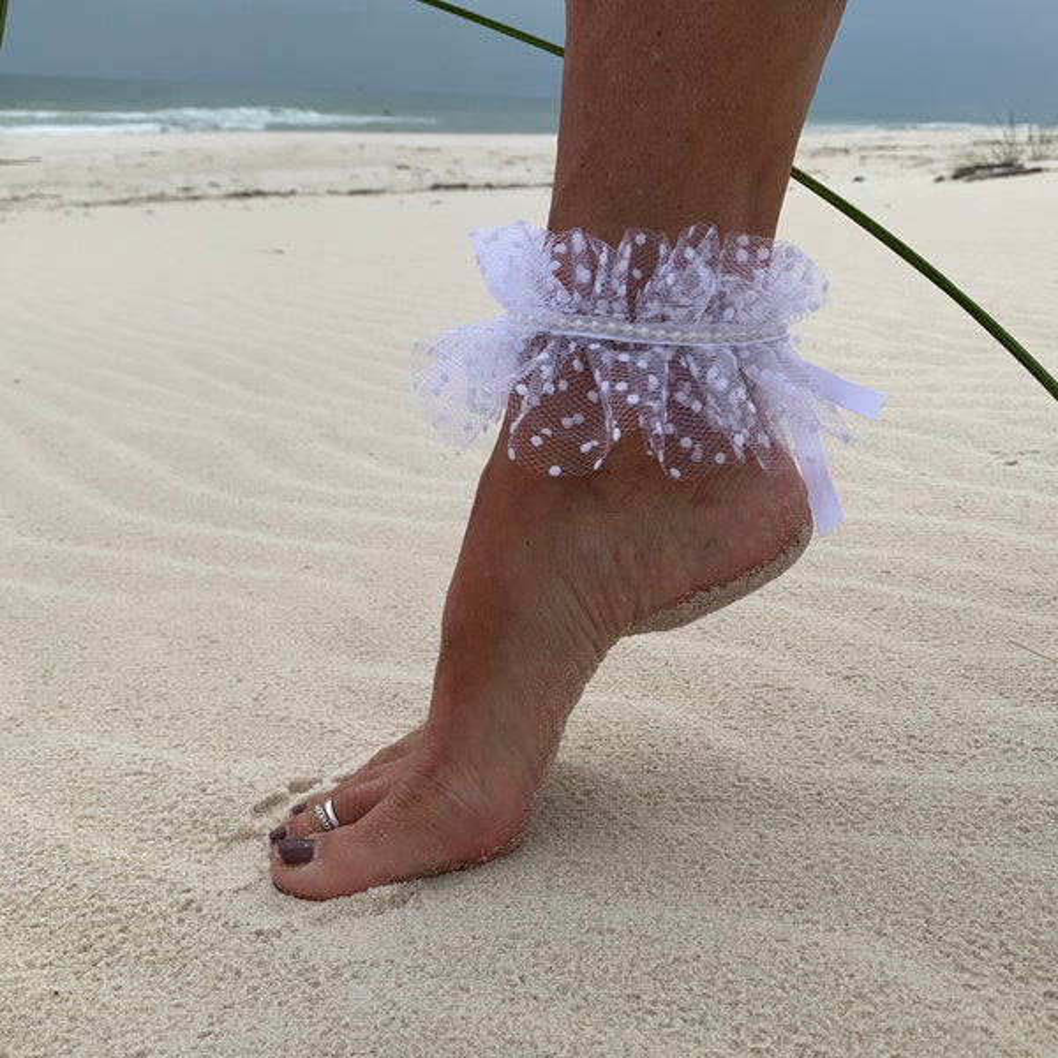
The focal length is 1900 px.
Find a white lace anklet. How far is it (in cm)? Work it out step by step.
Pixel: (644, 355)
Edge pixels: (418, 344), (880, 397)
Size in pixels = √((880 - 418)² + (397 - 344)²) = 465 px
Real size ≈ 14.5 cm
Depth = focal length · real size / size in pixels = 1900 · 14.5 / 465 = 59.2 cm
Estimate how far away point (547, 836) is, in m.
0.626
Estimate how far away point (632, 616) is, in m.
0.619
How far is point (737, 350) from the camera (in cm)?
60.1
